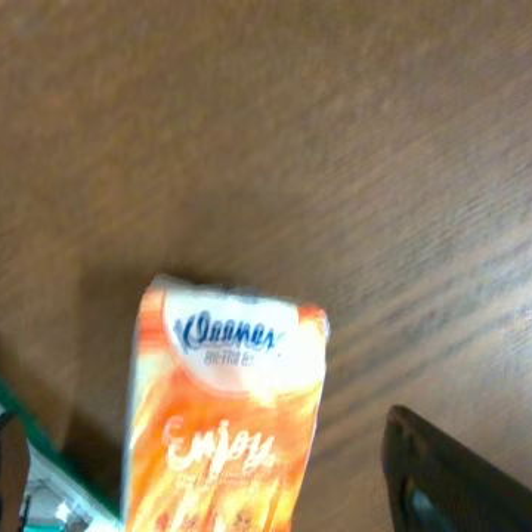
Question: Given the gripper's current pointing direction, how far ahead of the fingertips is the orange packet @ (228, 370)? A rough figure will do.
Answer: 3 cm.

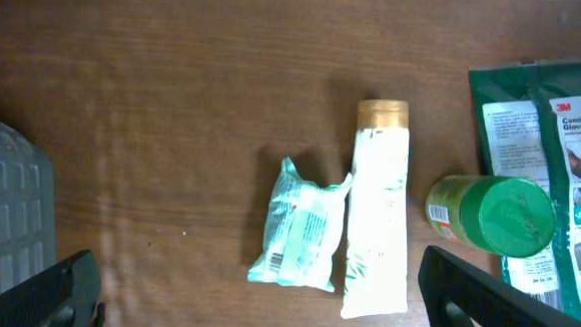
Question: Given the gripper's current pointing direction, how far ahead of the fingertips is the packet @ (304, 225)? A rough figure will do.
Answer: 18 cm.

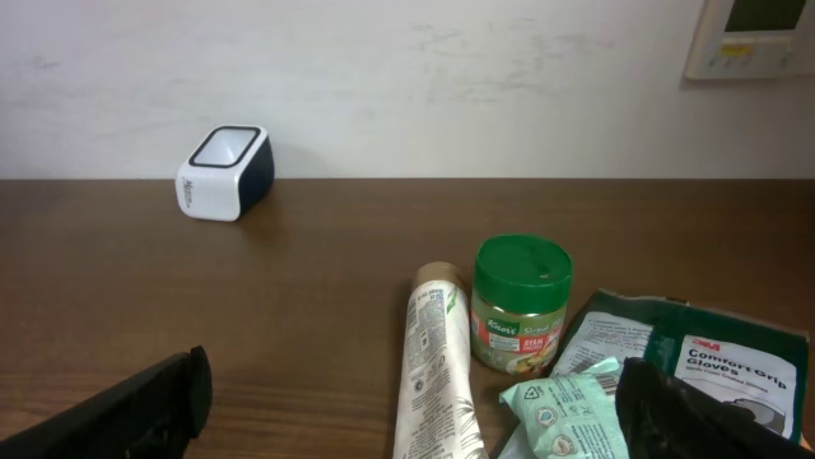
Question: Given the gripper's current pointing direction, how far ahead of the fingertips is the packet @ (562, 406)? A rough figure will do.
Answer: 10 cm.

